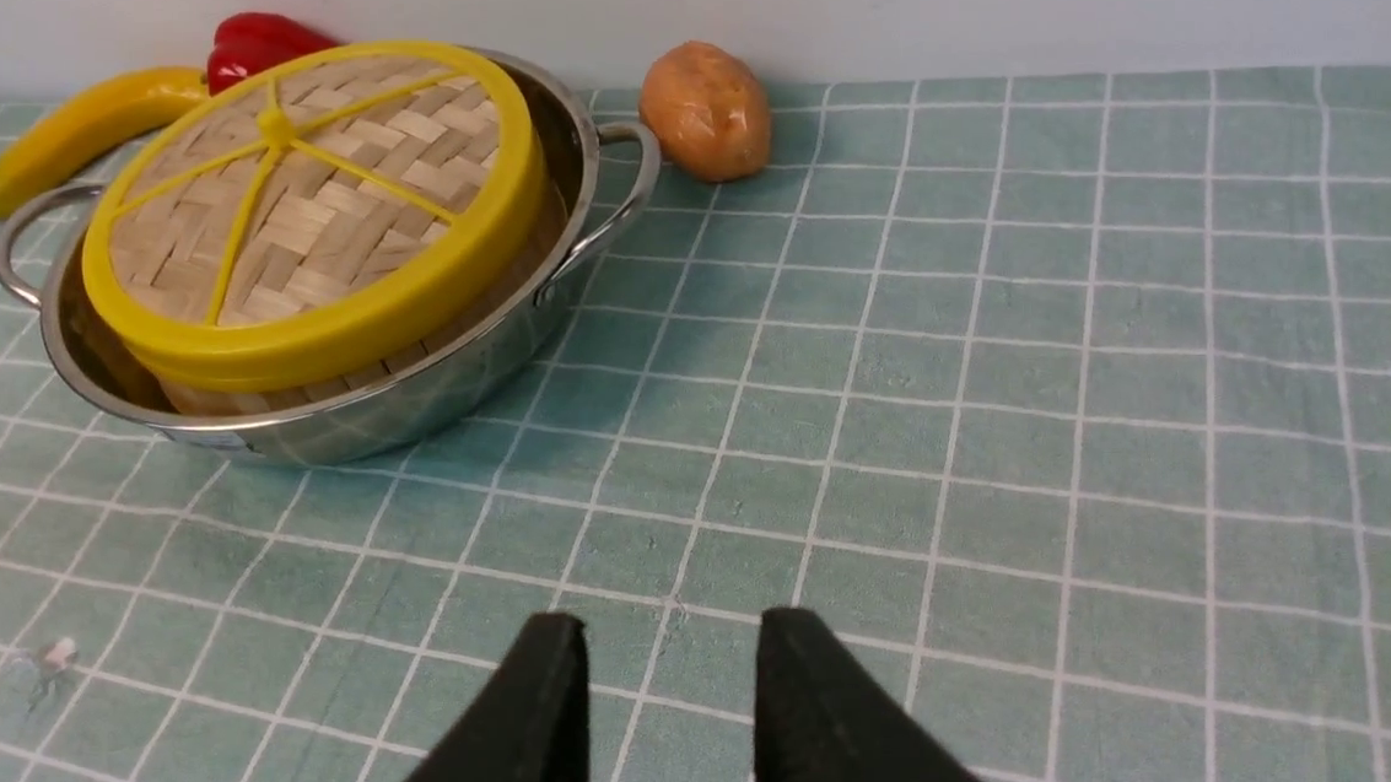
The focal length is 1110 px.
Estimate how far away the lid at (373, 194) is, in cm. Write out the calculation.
True size ≈ 21.6 cm
Edge pixels: (95, 306), (533, 131)
Apparent size = sqrt((533 - 95)^2 + (306 - 131)^2) = 472 px
Depth = focal length * true size / apparent size = 1110 * 21.6 / 472 = 50.8 cm
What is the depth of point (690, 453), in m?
0.49
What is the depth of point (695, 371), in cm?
52.0
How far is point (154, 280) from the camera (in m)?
0.51
